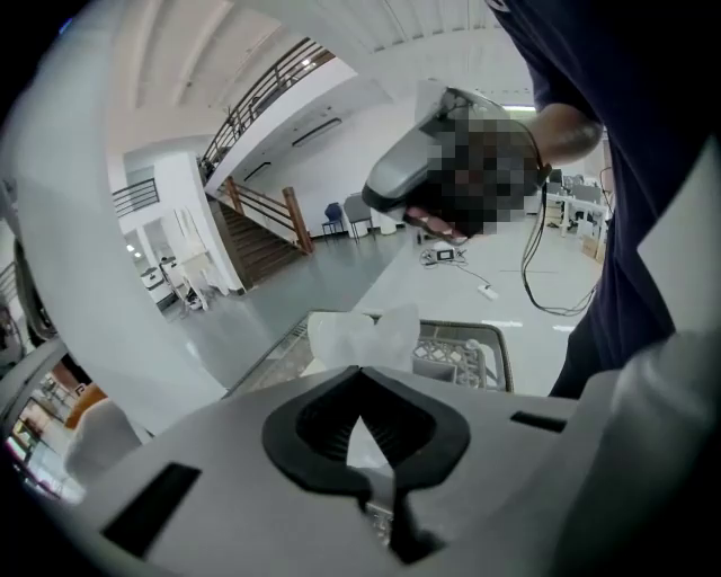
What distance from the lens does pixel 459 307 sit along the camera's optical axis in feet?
4.316

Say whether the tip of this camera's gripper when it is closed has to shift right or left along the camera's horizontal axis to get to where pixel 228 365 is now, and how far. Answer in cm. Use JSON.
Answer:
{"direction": "left", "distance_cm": 98.5}

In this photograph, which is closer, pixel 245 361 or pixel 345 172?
pixel 245 361

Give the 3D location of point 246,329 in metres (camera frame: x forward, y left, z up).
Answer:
(1.363, 1.045, -0.400)

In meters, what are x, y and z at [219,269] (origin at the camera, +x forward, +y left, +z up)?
(1.945, 1.946, 0.226)

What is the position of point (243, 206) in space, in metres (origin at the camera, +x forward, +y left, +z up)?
(3.522, 2.896, 1.985)

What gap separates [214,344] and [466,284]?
8.209 feet

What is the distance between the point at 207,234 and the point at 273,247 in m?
1.325

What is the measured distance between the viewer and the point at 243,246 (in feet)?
8.805

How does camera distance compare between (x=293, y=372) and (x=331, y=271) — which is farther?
(x=331, y=271)

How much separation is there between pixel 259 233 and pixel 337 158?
87.66 inches

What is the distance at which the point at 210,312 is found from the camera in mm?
1832

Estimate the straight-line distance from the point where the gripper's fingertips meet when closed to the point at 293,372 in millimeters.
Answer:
400

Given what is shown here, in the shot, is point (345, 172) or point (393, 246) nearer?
point (393, 246)

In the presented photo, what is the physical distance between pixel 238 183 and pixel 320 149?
8.867 ft

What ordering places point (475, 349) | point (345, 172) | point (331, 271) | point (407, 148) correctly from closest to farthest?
point (407, 148) → point (475, 349) → point (331, 271) → point (345, 172)

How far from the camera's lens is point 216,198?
3561 millimetres

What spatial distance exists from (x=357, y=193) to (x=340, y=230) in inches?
38.26

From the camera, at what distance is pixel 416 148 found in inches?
4.13

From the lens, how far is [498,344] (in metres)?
0.328

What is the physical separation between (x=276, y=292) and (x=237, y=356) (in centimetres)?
94.1

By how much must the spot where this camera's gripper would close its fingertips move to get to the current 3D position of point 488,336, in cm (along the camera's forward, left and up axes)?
(24.6, -31.2, -7.2)

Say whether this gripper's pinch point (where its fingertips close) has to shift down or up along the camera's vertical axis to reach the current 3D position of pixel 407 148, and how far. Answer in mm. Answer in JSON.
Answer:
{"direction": "up", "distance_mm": 159}

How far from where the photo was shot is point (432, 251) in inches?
88.29

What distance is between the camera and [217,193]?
11.538 ft

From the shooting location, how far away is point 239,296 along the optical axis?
2034 mm

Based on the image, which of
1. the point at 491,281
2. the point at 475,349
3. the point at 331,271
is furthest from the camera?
the point at 331,271
